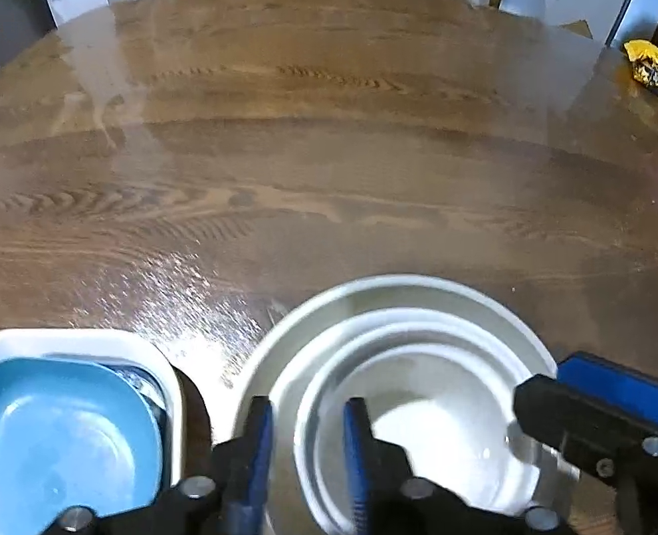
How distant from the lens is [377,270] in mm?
236

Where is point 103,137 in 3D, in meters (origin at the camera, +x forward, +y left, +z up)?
(0.292, 0.186, 0.114)

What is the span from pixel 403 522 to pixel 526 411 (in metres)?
0.057

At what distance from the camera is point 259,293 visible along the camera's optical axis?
22.5 centimetres

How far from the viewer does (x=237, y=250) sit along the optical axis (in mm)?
239

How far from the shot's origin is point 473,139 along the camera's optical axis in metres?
0.306

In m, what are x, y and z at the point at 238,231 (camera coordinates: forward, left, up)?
(0.246, 0.055, 0.023)

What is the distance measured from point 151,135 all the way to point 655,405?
0.344 meters

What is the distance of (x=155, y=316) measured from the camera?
214 mm

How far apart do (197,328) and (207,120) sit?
0.177 meters

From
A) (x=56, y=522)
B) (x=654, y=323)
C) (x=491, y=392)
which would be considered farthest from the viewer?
(x=654, y=323)

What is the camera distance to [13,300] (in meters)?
0.213

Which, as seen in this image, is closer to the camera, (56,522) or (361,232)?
(56,522)

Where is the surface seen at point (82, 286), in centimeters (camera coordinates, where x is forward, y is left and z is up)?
(22.1, 15.3, -0.8)

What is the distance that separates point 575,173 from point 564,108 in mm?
107

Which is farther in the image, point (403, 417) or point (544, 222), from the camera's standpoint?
point (544, 222)

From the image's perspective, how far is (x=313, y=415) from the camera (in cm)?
14.5

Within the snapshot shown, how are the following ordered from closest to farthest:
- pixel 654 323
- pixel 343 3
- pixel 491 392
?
pixel 491 392
pixel 654 323
pixel 343 3

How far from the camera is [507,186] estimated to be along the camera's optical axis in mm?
281

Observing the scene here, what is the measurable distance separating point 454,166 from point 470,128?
5.6 centimetres

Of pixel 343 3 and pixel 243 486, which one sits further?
pixel 343 3

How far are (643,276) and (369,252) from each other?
0.223 metres

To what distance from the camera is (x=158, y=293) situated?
221mm
